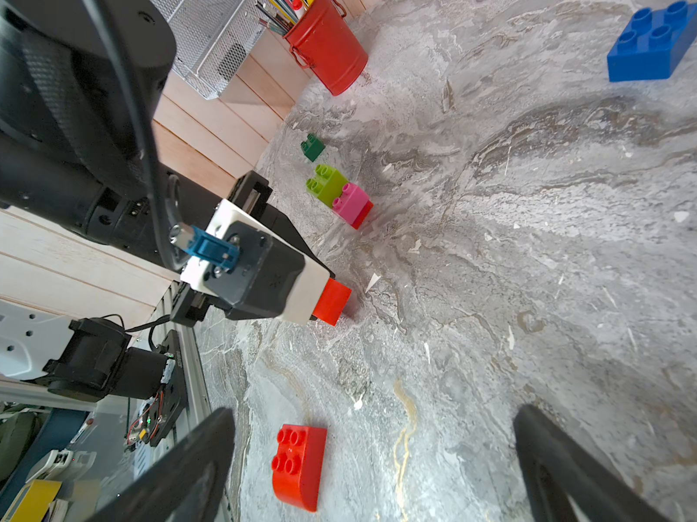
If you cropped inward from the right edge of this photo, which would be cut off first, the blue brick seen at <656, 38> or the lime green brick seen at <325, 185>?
the blue brick

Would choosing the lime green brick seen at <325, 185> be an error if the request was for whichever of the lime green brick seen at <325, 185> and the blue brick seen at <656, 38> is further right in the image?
yes

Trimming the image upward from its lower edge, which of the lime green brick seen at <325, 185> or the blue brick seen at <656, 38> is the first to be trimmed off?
the lime green brick

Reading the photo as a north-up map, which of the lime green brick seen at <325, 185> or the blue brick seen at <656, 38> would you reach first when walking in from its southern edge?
the lime green brick

